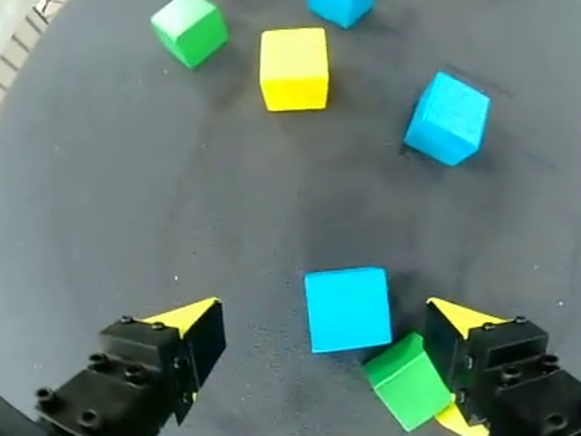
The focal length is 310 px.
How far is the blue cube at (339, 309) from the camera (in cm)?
11.5
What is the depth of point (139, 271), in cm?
13.3
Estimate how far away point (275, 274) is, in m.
0.139
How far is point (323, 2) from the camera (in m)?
0.159
